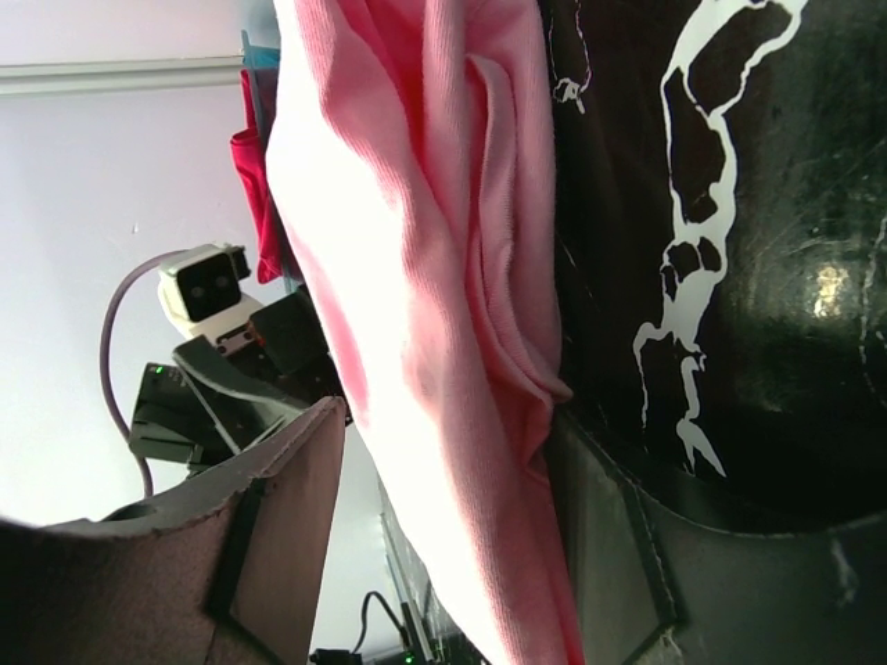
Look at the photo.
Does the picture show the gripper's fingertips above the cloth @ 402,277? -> no
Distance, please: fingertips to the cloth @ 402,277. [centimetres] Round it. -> 4 centimetres
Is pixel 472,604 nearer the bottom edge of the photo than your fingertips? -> yes
